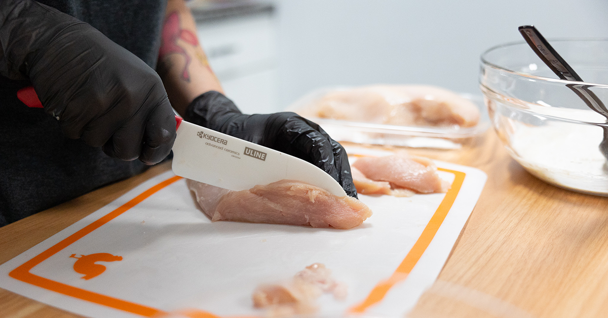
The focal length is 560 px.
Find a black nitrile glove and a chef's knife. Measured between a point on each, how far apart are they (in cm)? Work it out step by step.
Black nitrile glove: pixel (274, 133), depth ≈ 50.9 cm
Chef's knife: pixel (228, 159), depth ≈ 46.9 cm
Offset in the image plane ≈ 4.3 cm
Depth offset = 50.9 − 46.9 = 4.0 cm
Total distance = √(offset in the image plane² + depth offset²) = √(4.3² + 4.0²) = 5.9 cm
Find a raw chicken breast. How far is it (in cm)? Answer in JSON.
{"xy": [280, 205], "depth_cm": 45.7}
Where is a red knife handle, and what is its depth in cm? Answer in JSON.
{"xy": [36, 103], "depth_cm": 43.5}
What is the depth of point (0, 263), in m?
0.42
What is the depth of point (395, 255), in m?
0.42
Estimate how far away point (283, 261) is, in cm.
41.2
